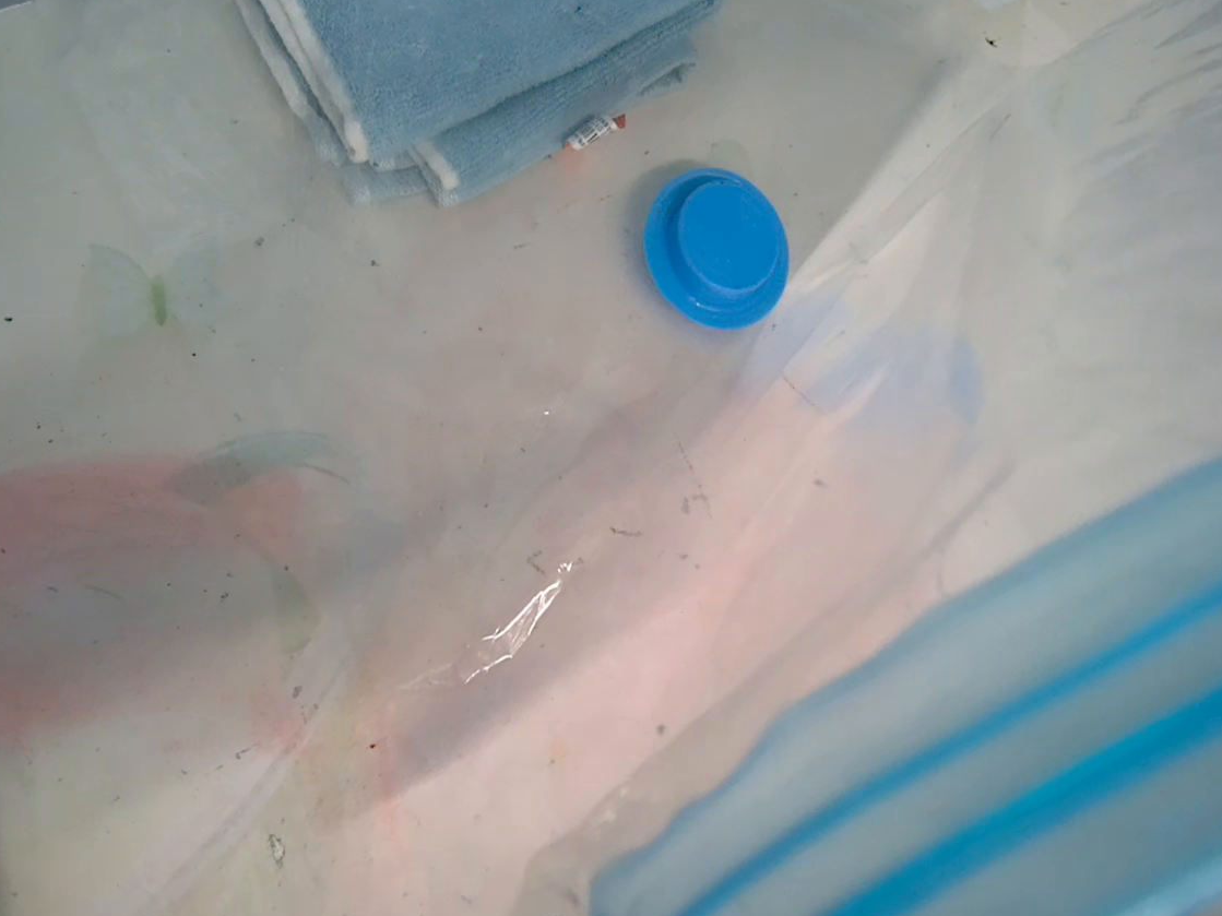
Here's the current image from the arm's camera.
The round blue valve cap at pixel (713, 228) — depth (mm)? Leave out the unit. 254
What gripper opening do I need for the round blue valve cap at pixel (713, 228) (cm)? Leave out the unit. 5.4
